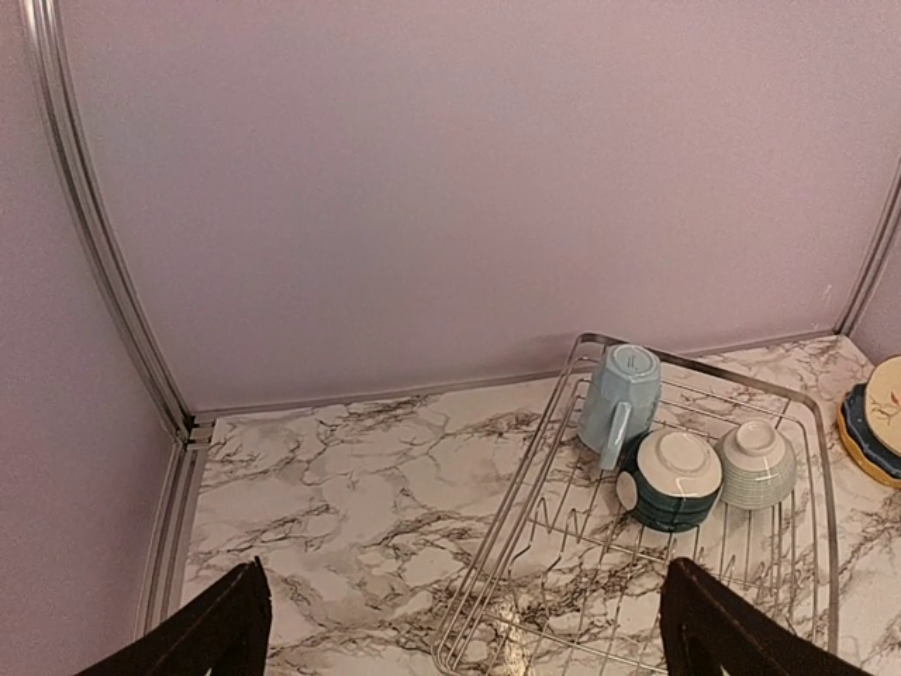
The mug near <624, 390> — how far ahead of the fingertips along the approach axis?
0.329 metres

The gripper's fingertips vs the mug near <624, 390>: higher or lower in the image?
lower

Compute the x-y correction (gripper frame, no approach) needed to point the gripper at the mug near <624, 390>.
right: 0.161 metres / down: 0.139 metres

